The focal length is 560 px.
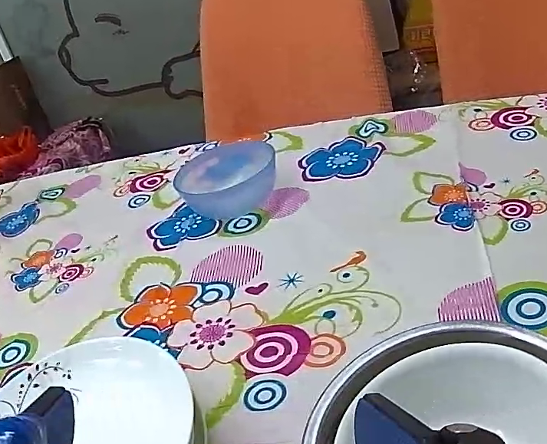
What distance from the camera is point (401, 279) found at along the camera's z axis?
407mm

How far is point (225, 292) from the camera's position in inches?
17.79

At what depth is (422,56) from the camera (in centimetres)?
126.1

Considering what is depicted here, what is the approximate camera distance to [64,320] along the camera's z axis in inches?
18.82

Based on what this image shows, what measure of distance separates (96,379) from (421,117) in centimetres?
44.0

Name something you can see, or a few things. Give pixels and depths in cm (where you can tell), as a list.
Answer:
- white bowl (496,402): 26.9 cm
- translucent blue bowl (223,180)
- metal bowl (449,337): 28.5 cm

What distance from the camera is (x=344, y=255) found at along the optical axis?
0.449 m

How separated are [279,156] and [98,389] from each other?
347 millimetres

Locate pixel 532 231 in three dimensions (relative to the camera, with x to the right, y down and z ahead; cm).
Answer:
(19.8, 0.5, 40.7)

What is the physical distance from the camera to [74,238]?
0.606 metres

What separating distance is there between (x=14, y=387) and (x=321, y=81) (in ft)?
2.686

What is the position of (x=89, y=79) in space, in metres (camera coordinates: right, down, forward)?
(-0.607, -0.485, 1.812)

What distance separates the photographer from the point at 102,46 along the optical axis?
68.37 inches

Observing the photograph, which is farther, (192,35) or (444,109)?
(192,35)

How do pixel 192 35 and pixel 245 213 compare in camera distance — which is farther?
pixel 192 35

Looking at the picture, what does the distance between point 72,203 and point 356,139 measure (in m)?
0.357

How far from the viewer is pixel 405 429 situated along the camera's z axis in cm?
10.8

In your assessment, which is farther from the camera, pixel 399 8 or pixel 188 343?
pixel 399 8
